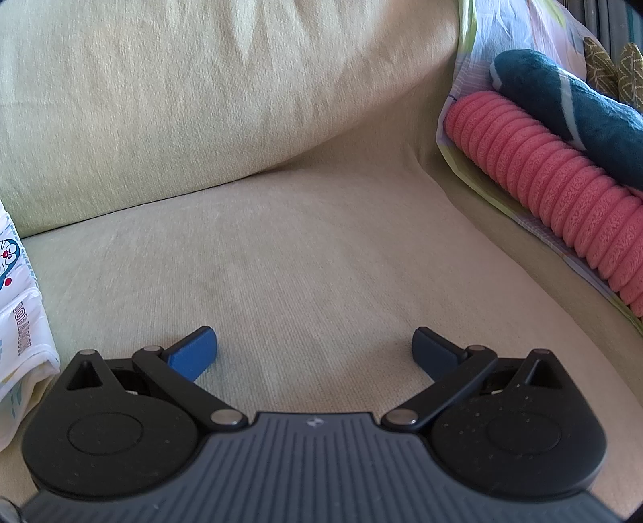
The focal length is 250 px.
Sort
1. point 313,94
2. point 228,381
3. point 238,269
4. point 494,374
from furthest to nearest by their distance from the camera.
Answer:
point 313,94 > point 238,269 > point 228,381 > point 494,374

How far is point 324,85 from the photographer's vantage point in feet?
0.725

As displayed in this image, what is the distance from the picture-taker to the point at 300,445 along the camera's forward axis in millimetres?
46

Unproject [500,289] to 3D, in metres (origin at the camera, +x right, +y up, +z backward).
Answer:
(0.155, -0.016, -0.171)

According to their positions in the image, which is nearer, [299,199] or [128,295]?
[128,295]

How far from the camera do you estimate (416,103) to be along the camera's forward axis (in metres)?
0.300

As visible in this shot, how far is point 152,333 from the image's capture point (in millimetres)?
117

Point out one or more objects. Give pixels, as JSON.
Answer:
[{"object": "sofa", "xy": [402, 54]}, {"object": "pink ribbed roll", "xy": [563, 185]}]

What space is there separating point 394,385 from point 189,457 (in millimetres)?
101

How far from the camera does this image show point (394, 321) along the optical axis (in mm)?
139

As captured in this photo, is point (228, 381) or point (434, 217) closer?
point (228, 381)

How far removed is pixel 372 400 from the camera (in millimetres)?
105

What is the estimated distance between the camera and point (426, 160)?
359mm

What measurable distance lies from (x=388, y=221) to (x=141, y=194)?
10.07 inches

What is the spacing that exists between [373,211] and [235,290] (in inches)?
5.82

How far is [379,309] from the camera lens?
0.144 metres

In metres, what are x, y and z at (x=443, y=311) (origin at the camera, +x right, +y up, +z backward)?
(0.080, -0.026, -0.146)

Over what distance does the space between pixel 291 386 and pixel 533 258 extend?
1.020 feet
